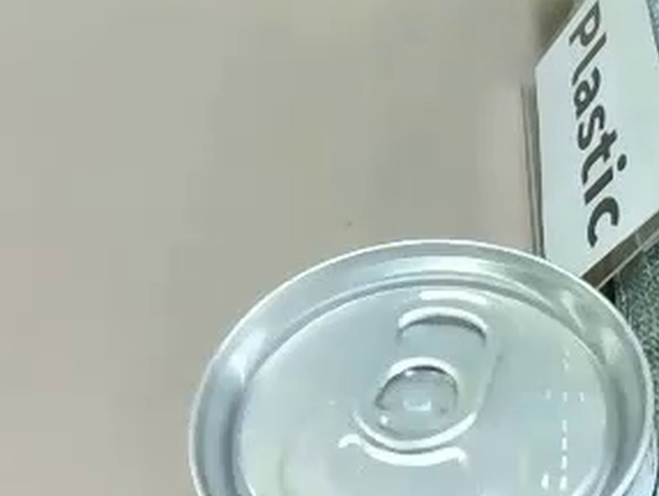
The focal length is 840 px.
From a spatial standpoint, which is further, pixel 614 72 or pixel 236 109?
pixel 236 109

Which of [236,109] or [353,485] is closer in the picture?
[353,485]

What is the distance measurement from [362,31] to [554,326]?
0.823 ft

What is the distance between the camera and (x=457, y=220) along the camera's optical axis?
287 millimetres

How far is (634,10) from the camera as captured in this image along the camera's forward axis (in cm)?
24.4

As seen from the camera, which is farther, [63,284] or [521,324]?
[63,284]

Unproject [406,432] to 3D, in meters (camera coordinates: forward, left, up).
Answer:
(0.108, -0.010, -0.024)

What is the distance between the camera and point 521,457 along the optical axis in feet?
0.336

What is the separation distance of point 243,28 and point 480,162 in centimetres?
11.7

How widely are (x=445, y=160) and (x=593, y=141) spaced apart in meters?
0.060

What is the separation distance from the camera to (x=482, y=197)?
29.4 cm

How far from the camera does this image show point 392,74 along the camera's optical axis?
0.328 meters

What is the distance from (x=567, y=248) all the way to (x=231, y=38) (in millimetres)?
164

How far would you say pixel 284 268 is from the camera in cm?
27.2

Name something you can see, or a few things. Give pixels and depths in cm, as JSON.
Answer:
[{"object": "black can", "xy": [425, 451], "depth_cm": 10.6}]

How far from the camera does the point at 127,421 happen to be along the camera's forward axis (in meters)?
0.239

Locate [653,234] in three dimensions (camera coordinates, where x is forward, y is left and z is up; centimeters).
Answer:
(21.3, -8.7, 0.3)

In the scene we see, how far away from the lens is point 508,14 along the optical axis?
1.169 feet
